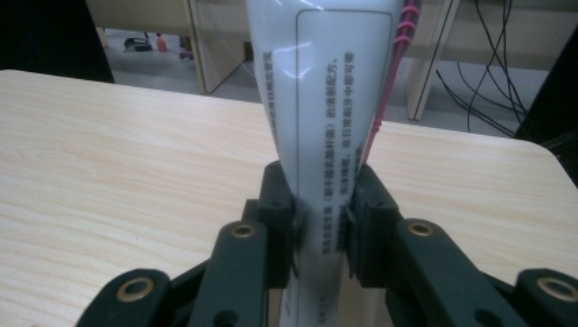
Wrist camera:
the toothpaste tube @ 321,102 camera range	7 centimetres.
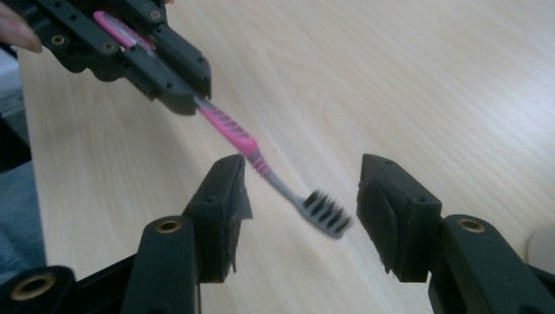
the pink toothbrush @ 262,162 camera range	16 centimetres.
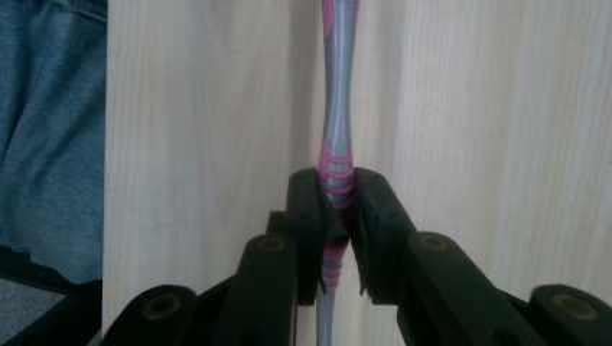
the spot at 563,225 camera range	15 centimetres.
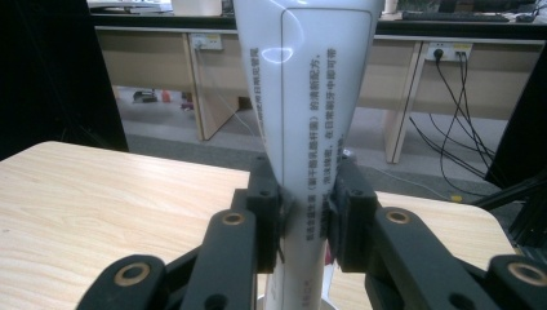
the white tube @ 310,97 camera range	7 centimetres.
